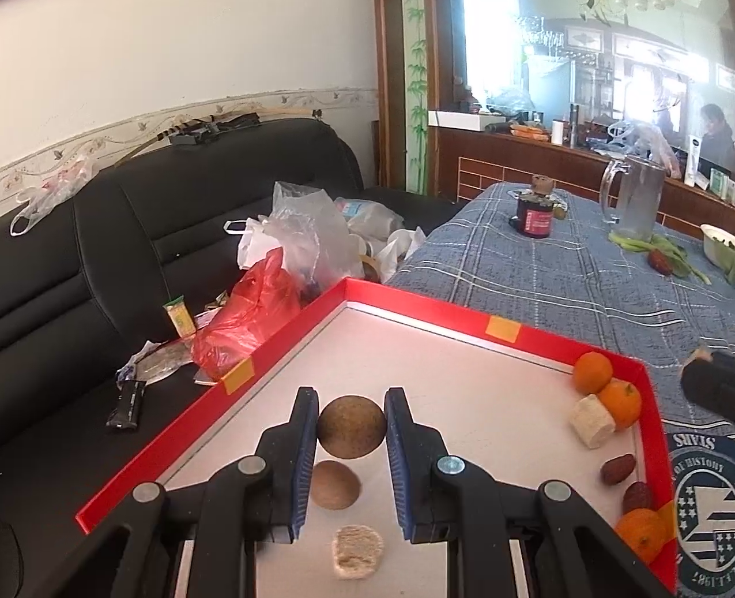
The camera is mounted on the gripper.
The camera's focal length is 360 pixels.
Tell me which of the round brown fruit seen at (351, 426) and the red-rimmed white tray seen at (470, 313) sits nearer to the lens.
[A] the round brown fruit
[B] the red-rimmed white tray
A
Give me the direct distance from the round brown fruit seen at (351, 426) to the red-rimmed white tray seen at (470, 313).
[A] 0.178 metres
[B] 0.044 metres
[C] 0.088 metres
A
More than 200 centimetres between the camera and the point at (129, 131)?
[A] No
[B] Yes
A
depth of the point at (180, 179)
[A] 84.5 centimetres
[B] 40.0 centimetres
A
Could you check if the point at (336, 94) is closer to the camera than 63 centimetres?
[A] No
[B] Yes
A
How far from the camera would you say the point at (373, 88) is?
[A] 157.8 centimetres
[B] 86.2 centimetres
A
